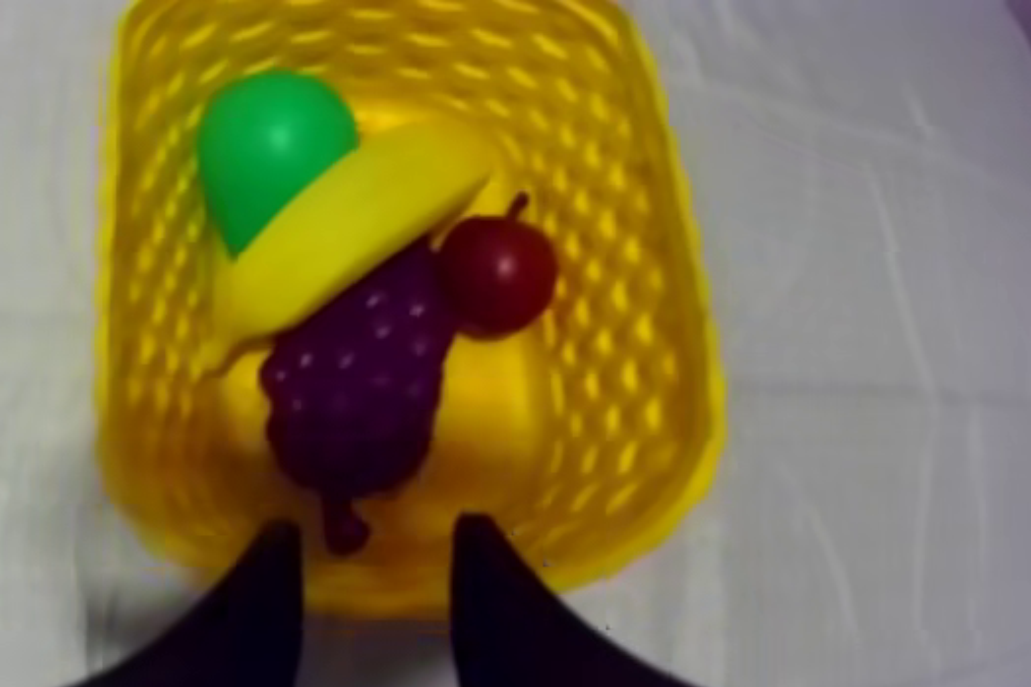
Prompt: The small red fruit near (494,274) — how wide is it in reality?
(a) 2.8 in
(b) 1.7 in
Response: (b) 1.7 in

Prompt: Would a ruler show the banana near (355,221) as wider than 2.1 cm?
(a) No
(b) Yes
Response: (b) Yes

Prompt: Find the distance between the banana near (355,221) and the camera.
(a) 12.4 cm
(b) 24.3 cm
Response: (b) 24.3 cm

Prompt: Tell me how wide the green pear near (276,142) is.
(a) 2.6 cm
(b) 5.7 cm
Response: (b) 5.7 cm

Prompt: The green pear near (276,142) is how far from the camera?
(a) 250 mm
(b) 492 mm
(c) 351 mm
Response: (a) 250 mm

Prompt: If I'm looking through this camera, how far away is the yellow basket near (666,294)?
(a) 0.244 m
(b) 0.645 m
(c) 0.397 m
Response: (a) 0.244 m

